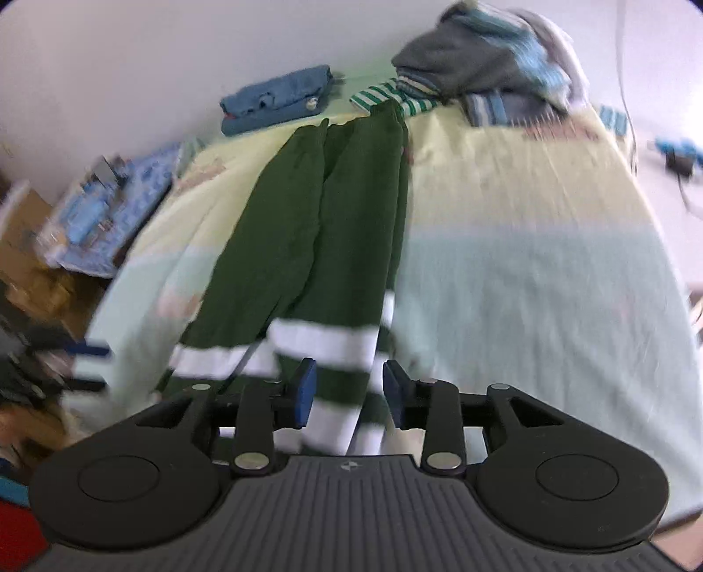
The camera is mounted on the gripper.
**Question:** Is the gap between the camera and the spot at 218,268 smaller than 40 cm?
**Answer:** Yep.

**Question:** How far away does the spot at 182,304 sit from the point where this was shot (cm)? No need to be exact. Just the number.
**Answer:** 37

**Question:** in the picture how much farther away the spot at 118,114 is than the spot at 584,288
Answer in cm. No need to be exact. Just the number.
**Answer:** 55

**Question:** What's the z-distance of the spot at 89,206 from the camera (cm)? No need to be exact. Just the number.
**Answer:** 72

